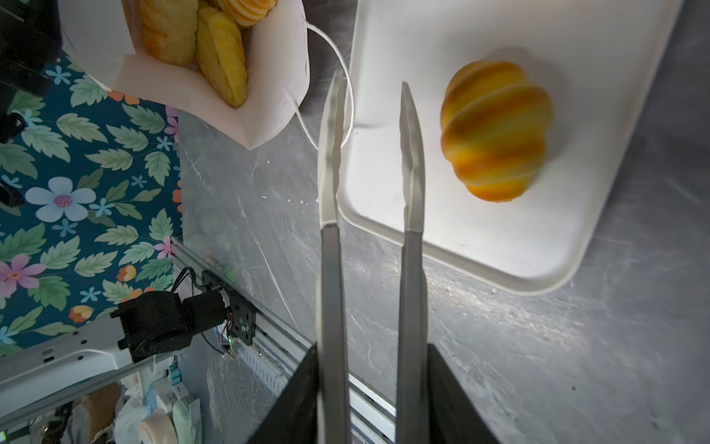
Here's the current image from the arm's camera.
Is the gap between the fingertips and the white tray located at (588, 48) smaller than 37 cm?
Yes.
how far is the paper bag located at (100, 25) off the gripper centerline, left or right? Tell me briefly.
Approximately 19.8 cm left.
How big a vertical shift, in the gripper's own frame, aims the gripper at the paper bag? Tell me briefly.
Move 12.1 cm up.
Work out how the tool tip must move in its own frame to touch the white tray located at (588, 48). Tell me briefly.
You'd move 13.7 cm right, 10.5 cm up and 11.9 cm forward.
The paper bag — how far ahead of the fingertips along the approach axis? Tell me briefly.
Roughly 16.3 cm.
